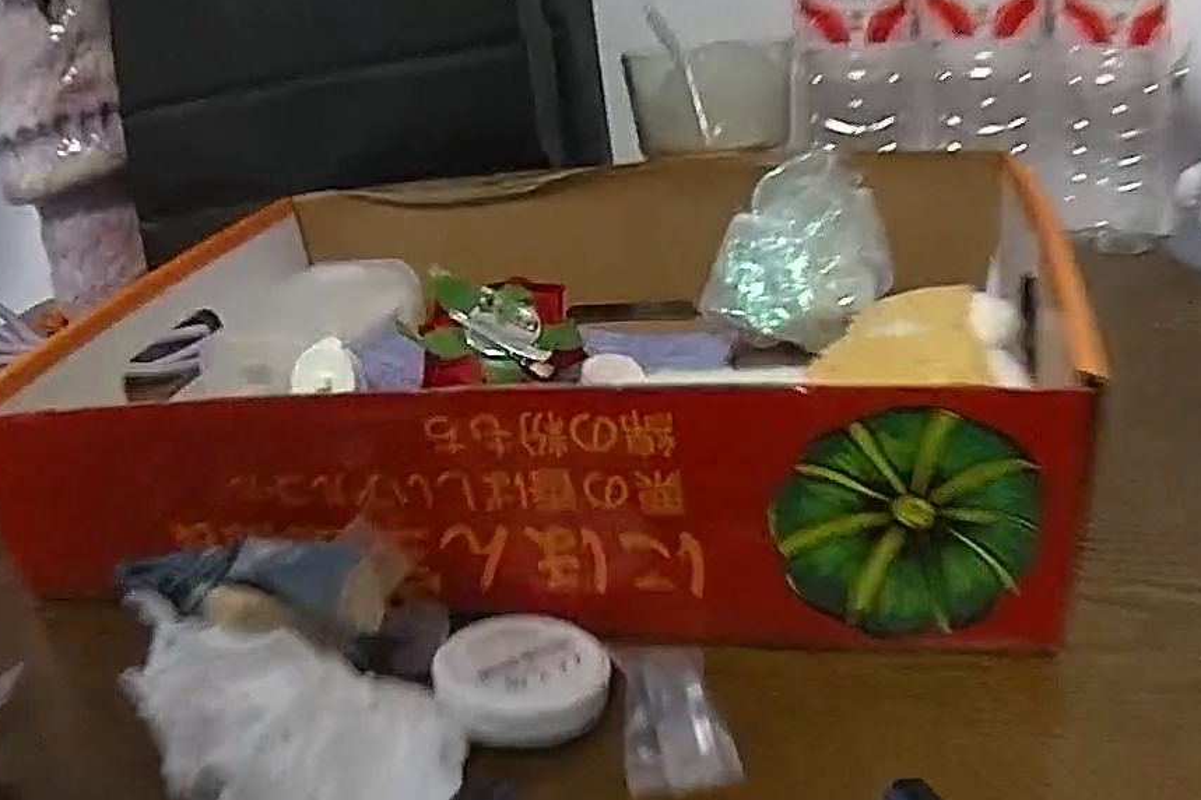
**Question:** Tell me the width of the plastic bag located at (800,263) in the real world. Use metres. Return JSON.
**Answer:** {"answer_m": 0.064}

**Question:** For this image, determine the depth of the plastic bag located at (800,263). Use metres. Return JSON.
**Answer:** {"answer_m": 0.359}

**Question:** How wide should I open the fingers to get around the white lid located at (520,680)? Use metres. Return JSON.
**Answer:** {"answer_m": 0.040}

